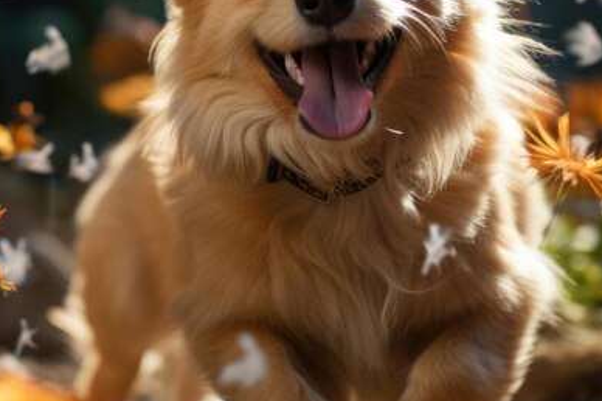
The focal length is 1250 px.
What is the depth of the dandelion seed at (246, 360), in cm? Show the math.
Edges: (244, 332), (244, 388)
True size ≈ 8.9 cm
Size in pixels = 388 − 332 = 56 px
Distance = focal length × true size ÷ size in pixels = 1250 × 8.9 ÷ 56 = 198.7 cm
